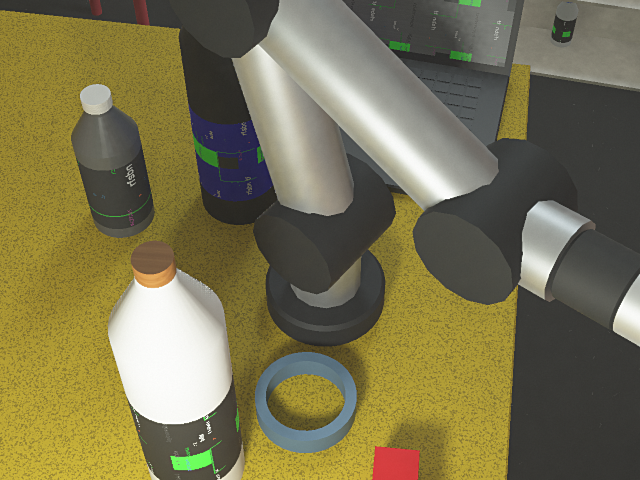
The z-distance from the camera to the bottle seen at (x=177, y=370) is 74.3 centimeters.
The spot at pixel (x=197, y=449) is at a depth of 83.8 centimeters.
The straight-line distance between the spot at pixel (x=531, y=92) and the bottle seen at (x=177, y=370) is 198.6 centimeters.
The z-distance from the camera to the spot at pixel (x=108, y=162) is 103.0 centimeters.
